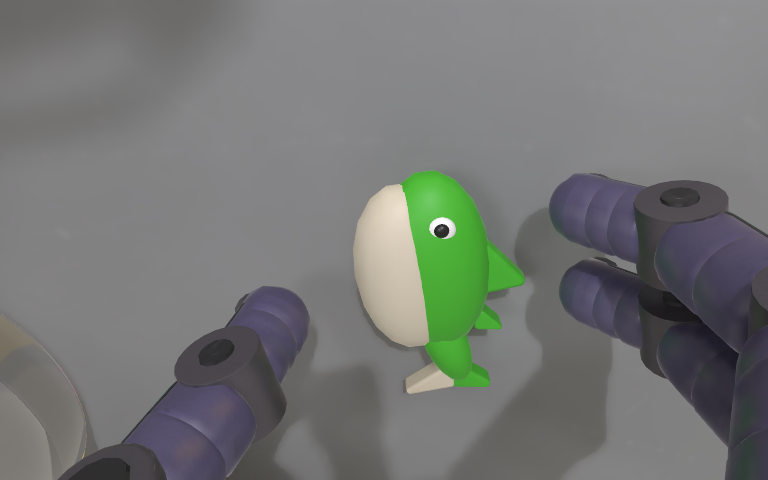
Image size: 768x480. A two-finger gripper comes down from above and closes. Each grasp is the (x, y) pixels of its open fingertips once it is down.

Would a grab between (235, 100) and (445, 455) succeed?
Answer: No

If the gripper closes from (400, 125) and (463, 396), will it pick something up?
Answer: Yes

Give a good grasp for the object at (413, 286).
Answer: [[314, 317], [580, 236]]

